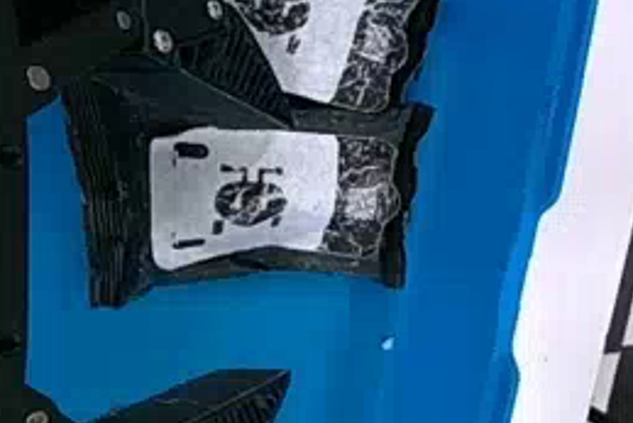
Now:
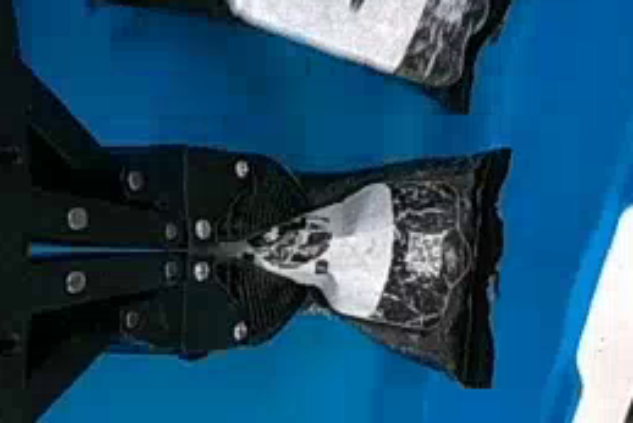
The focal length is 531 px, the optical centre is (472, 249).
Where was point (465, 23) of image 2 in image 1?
[388, 62]
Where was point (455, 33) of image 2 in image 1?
[380, 70]
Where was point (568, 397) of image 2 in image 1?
[508, 387]
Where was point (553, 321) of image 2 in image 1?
[488, 316]
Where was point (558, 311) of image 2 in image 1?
[491, 307]
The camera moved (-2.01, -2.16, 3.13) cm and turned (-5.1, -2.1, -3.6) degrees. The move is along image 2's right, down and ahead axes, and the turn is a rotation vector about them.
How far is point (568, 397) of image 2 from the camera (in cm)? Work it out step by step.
In image 1: (508, 387)
Lens distortion: small
Without the rotation = (508, 387) rotated by (5.1, 2.1, 3.6) degrees = (520, 340)
Parallax in y = 340 - 397 = -57 px
Pixels from centre = 340 - 249 = 91 px
Depth = (focal length * move down - pixels from centre * move ahead) / parallax = (531 * (-2.16) - 91 * 3.13) / (-57) = (-1146.96 - 284.83) / (-57) = -1431.79 / (-57) = 25.1 cm
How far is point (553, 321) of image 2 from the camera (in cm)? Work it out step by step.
In image 1: (488, 316)
Lens distortion: small
Without the rotation = (488, 316) rotated by (5.1, 2.1, 3.6) degrees = (505, 270)
Parallax in y = 270 - 321 = -51 px
Pixels from centre = 270 - 249 = 21 px
Depth = (focal length * move down - pixels from centre * move ahead) / parallax = (531 * (-2.16) - 21 * 3.13) / (-51) = (-1146.96 - 65.73) / (-51) = -1212.69 / (-51) = 23.8 cm
